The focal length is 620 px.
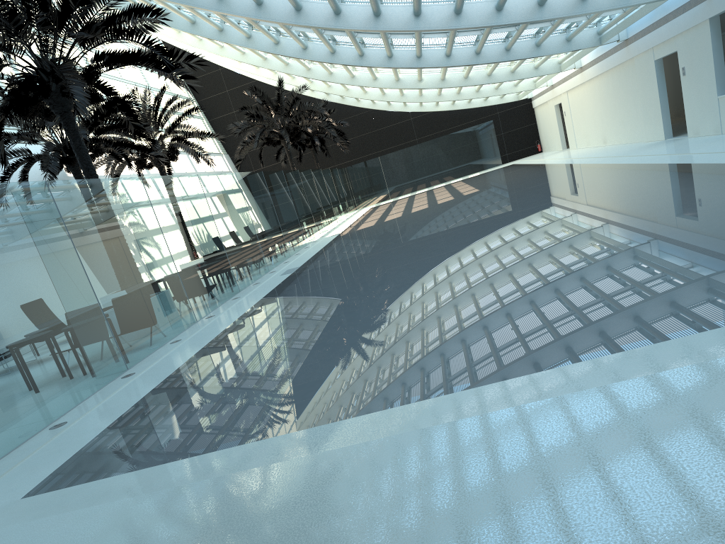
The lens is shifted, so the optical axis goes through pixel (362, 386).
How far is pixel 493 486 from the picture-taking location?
2.85 metres

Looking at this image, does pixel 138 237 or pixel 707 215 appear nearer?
pixel 707 215

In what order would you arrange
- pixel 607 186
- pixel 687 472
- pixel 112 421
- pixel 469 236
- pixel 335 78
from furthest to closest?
pixel 335 78, pixel 607 186, pixel 469 236, pixel 112 421, pixel 687 472

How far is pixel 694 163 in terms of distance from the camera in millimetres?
11819

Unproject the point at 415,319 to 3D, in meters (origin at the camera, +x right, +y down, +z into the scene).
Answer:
(0.57, -0.72, 6.61)

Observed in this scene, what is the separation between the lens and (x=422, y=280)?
28.5 feet

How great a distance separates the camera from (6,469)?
564cm

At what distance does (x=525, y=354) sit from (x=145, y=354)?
6.51m

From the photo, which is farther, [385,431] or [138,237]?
[138,237]

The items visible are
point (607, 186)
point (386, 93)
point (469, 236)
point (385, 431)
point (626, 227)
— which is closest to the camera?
point (385, 431)

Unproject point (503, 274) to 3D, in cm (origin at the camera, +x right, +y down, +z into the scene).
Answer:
(171, -136, 746)

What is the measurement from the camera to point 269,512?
3278 mm

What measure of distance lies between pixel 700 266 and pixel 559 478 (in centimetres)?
359

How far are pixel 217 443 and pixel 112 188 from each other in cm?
656

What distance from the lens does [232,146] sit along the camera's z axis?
130 ft

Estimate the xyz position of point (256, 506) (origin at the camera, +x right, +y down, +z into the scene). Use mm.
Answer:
(-582, 655, 3395)

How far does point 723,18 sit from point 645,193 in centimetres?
939

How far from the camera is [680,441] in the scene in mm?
2734

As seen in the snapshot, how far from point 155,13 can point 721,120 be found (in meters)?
13.1

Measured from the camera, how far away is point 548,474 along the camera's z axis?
110 inches

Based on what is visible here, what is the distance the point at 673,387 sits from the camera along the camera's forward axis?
10.7 ft

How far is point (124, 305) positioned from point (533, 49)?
1721 cm
